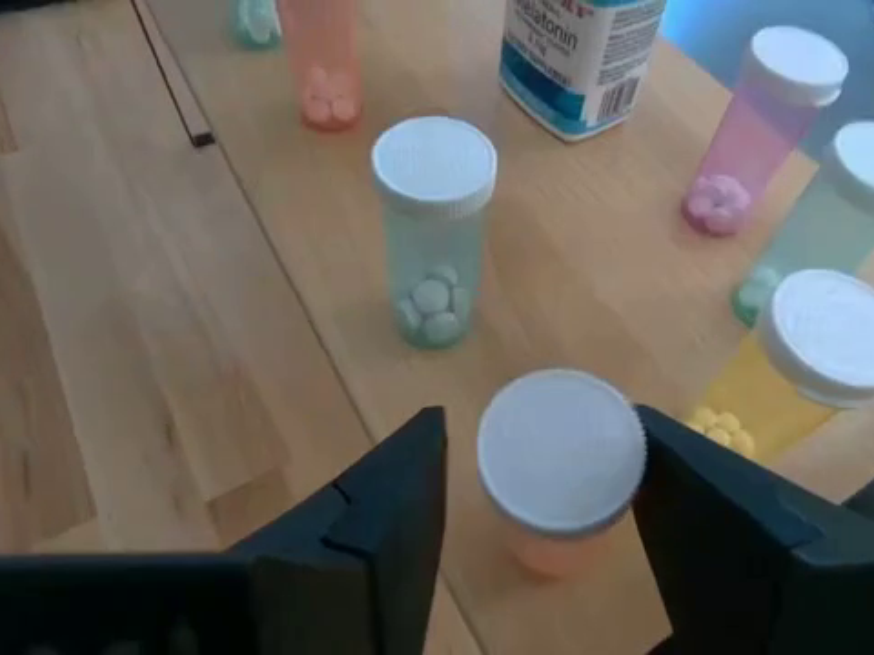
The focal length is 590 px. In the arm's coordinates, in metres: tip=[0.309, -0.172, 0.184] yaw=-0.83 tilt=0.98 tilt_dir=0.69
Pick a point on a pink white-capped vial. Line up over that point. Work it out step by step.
Pink white-capped vial: at (559, 463)
Going straight down, the gripper lands at: (545, 428)
Offset right in the picture ~ -0.001 m
Offset up in the picture ~ -0.014 m
Picture right, in the arm's axes = (cos(yaw), sin(yaw)) = (cos(-0.83), sin(-0.83)) = (0.675, -0.738)
Picture up, in the arm's axes = (-sin(yaw), cos(yaw)) = (0.738, 0.675)
Move = offset right * picture right + offset up * picture up = -0.001 * (0.675, -0.738) + (-0.014) * (0.738, 0.675) = (-0.011, -0.009) m
Target = tip + move = (0.309, -0.172) + (-0.011, -0.009) = (0.298, -0.181) m
Distance to move = sqrt((-0.011)**2 + (-0.009)**2) = 0.014 m
Lined up to begin with (within 0.02 m)? 0.014 < 0.02, so yes
